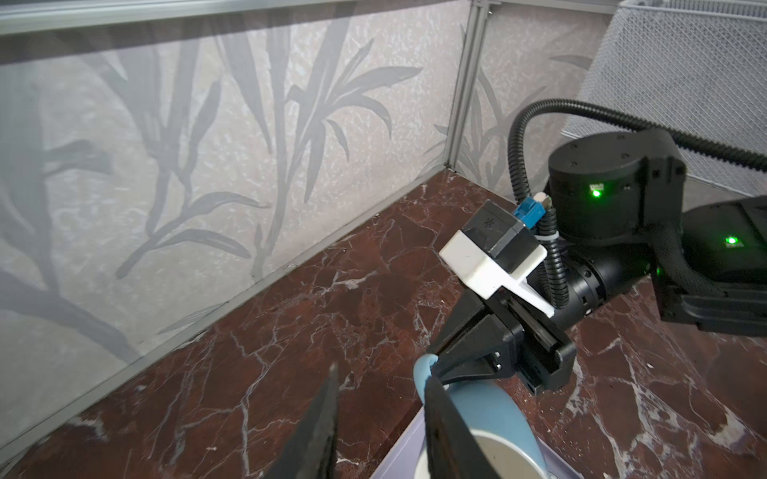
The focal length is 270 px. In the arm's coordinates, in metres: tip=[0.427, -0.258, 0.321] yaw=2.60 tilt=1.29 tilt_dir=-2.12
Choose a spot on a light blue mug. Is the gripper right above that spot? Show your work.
Light blue mug: pixel (493, 418)
Where the gripper would land: below the picture
Offset right in the picture ≈ 0.071 m
Offset up in the picture ≈ 0.015 m
Picture right, in the arm's axes = (cos(yaw), sin(yaw)) = (cos(2.60), sin(2.60)) = (-0.857, 0.516)
Picture up, in the arm's axes = (-sin(yaw), cos(yaw)) = (-0.516, -0.857)
Move = offset right × picture right + offset up × picture up = 0.071 × (-0.857, 0.516) + 0.015 × (-0.516, -0.857) = (-0.069, 0.024) m
Target = tip + move = (0.427, -0.258) + (-0.069, 0.024) = (0.358, -0.234) m
Length of the move = √((-0.069)² + 0.024²) = 0.073 m
Lined up (within 0.02 m)? 0.073 ≥ 0.02, so no
